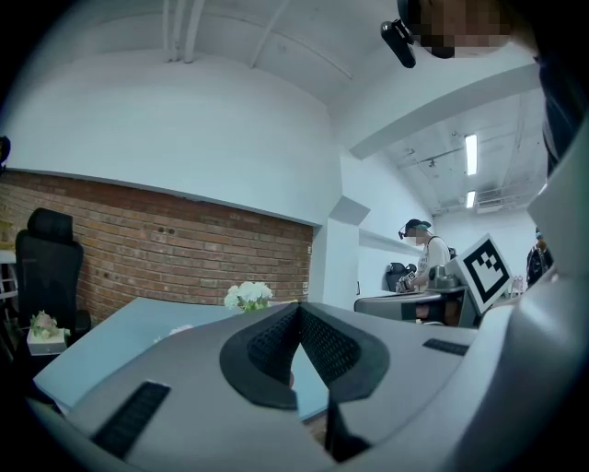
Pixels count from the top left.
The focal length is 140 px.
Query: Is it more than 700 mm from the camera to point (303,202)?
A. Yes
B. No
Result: A. Yes
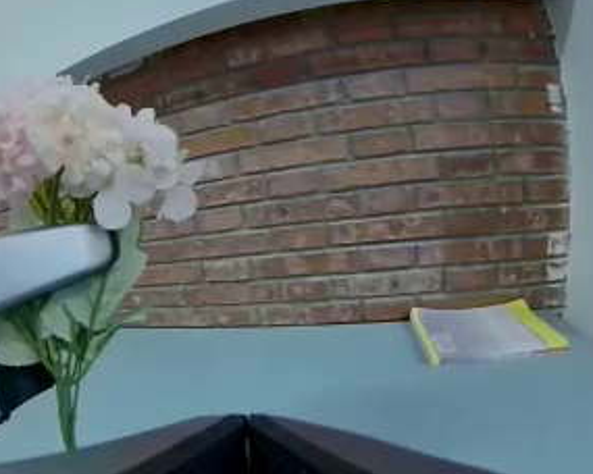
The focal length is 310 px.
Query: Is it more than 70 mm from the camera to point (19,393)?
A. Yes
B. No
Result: A. Yes
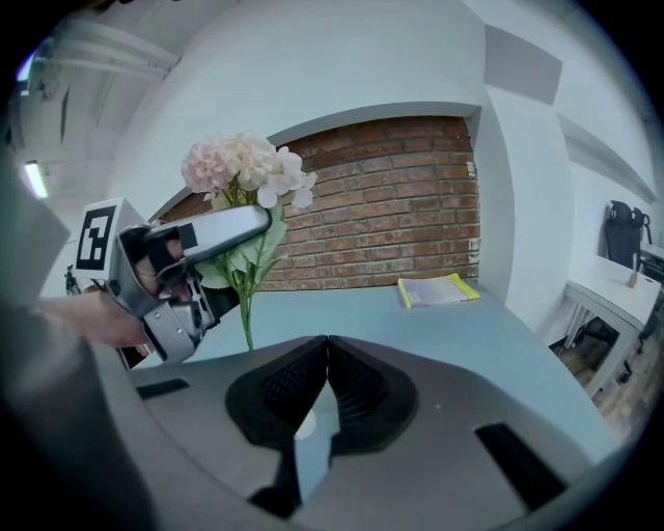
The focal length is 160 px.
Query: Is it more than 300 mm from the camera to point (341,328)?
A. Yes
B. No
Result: A. Yes
